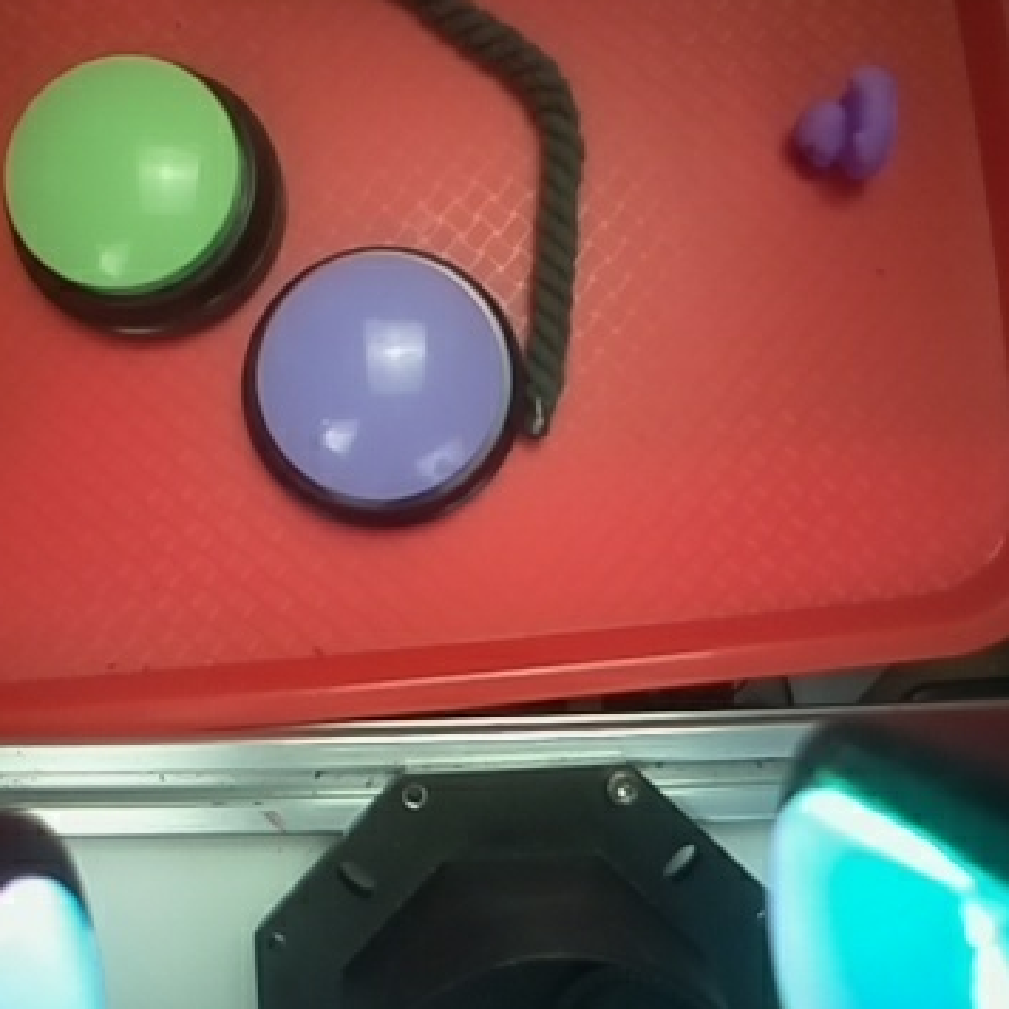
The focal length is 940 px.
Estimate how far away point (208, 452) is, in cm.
30.1
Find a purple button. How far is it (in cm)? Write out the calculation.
Position in the image: (384, 381)
Edges: (361, 516), (402, 250)
Size in pixels = √((402 − 361)² + (516 − 250)²) = 269 px
Actual size ≈ 8.0 cm
Distance = focal length × actual size / size in pixels = 940 × 8.0 / 269 = 28.0 cm
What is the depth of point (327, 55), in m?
0.305
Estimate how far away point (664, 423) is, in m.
0.304
